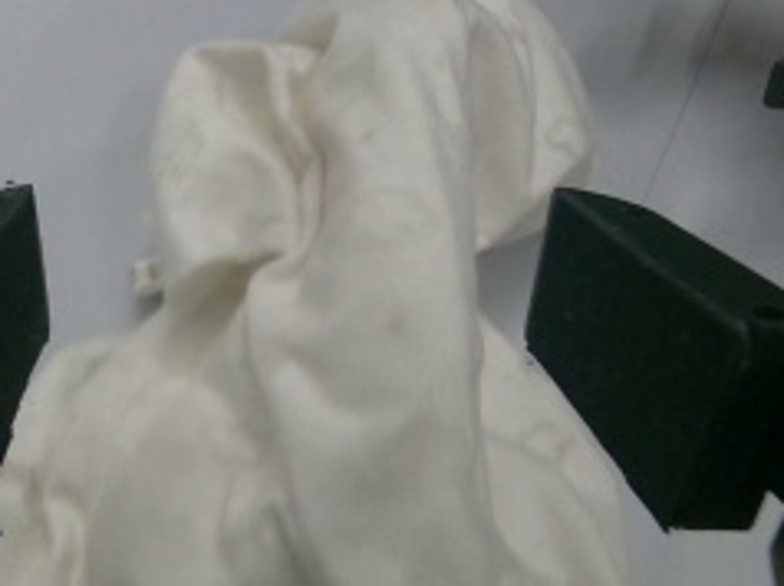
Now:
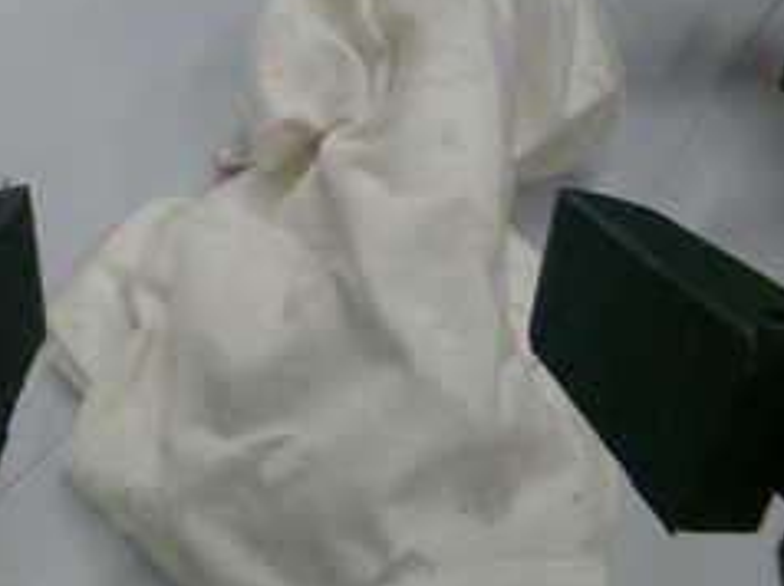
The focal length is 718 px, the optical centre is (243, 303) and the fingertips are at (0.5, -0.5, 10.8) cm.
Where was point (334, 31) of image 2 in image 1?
[249, 129]
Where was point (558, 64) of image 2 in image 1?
[519, 137]
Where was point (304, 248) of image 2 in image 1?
[239, 432]
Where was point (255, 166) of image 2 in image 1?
[173, 306]
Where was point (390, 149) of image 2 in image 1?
[328, 301]
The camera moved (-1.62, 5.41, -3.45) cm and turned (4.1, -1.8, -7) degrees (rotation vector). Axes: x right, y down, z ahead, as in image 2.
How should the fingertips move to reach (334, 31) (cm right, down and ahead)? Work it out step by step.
Same point in image 1: (249, 129)
Lens distortion: small
With the camera's turn undone = (249, 129) rotated by (-4.1, 1.8, 7) degrees = (289, 186)
Shift in y = 186 - 31 = 155 px
Pixels from centre = 186 - 303 = -117 px
Depth = (focal length × move down - pixels from centre × move ahead) / shift = (718 × 5.41 - (-117) × (-3.45)) / 155 = (3884.38 - 403.65) / 155 = 3480.73 / 155 = 22.5 cm
Right of the camera = (x - centre x) × depth / focal length = (334 - 243) × 22.5 / 718 = 2.9 cm
Down from the camera = (y - centre y) × depth / focal length = (31 - 303) × 22.5 / 718 = -8.5 cm
From the fingertips = (right, down, depth) - fingertips = (2.9, -8.5, 22.5) - (0.5, -0.5, 10.8) = (2.4, -8.0, 11.7) cm
If I closed now, would that point be between the fingertips? no
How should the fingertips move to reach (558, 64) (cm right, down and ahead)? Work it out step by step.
Same point in image 1: (519, 137)
Lens distortion: small
With the camera's turn undone = (519, 137) rotated by (-4.1, 1.8, 7) degrees = (557, 224)
Shift in y = 224 - 64 = 160 px
Pixels from centre = 224 - 303 = -79 px
Depth = (focal length × move down - pixels from centre × move ahead) / shift = (718 × 5.41 - (-79) × (-3.45)) / 160 = (3884.38 - 272.55) / 160 = 3611.83 / 160 = 22.6 cm
Right of the camera = (x - centre x) × depth / focal length = (558 - 243) × 22.6 / 718 = 9.9 cm
Down from the camera = (y - centre y) × depth / focal length = (64 - 303) × 22.6 / 718 = -7.5 cm
From the fingertips = (right, down, depth) - fingertips = (9.9, -7.5, 22.6) - (0.5, -0.5, 10.8) = (9.4, -7.0, 11.8) cm
If I closed now, would that point be between the fingertips? no
